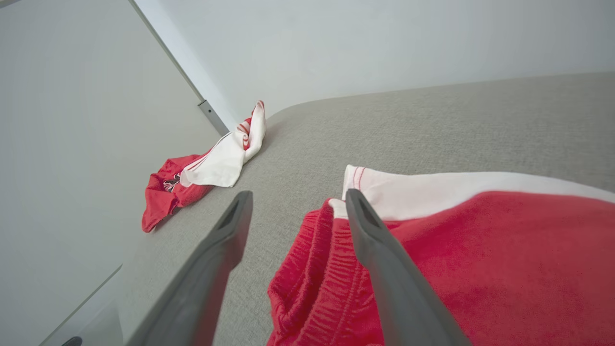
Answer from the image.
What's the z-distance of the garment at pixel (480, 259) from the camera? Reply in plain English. From where the picture was taken, the garment at pixel (480, 259) is about 10.7 cm away.
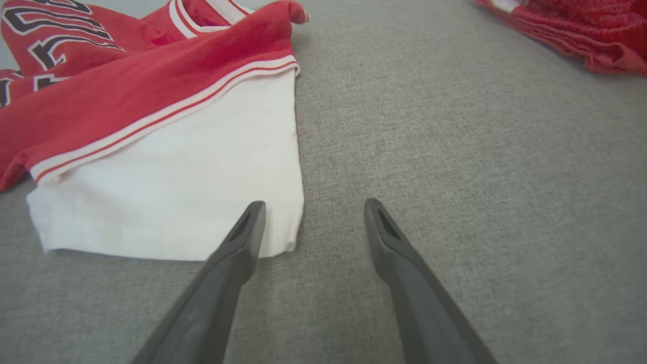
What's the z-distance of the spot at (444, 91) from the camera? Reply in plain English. From where the picture was taken, the spot at (444, 91) is about 14.6 cm away.
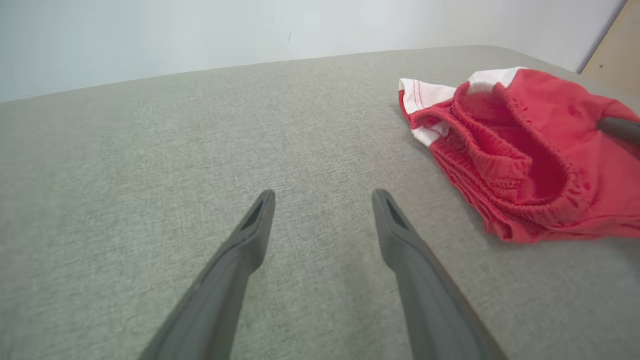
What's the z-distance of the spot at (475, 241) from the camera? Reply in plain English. From where the picture was taken, the spot at (475, 241) is about 14.9 cm away.
